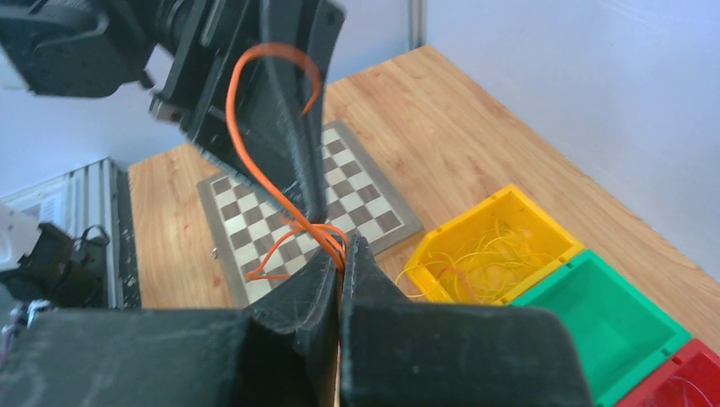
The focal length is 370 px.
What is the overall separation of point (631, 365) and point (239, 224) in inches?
20.70

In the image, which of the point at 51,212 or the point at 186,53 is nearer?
the point at 186,53

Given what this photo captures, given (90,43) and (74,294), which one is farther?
(74,294)

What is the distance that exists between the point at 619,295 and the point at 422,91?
1.641 feet

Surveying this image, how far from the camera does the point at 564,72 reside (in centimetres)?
53.0

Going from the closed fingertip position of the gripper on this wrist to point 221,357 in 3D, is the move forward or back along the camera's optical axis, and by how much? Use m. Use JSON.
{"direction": "back", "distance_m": 0.117}

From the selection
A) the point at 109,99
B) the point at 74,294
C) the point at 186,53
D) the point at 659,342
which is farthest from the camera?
the point at 109,99

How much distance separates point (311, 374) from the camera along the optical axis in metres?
0.061

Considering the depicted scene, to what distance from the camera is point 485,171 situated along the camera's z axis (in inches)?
23.76

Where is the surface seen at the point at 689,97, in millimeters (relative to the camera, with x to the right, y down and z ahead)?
(365, -114, 395)

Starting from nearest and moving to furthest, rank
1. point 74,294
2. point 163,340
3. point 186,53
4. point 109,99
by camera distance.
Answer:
point 163,340 < point 186,53 < point 74,294 < point 109,99

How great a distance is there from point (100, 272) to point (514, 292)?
61.1cm

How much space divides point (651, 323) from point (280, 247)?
45.7 centimetres

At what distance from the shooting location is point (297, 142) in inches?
6.70

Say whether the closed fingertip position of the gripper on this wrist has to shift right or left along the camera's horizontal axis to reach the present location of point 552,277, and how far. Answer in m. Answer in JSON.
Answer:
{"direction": "right", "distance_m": 0.226}

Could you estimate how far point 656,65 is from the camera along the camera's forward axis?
16.27 inches

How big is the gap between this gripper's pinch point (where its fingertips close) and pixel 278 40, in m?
0.100

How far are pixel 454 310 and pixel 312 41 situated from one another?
0.181 meters

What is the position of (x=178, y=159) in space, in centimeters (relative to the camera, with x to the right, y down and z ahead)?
(-35.3, -8.3, 72.2)

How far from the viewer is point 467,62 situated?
736 mm

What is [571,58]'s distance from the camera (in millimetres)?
509

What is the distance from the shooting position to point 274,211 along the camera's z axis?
584 mm

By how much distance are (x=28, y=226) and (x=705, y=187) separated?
81.9 cm

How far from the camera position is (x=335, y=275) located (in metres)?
0.103

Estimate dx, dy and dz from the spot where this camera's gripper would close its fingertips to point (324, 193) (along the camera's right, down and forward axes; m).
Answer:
(-0.009, -0.022, 0.026)

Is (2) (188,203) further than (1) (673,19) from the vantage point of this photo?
Yes

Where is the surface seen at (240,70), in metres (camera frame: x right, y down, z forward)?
(-0.057, -0.064, 0.178)
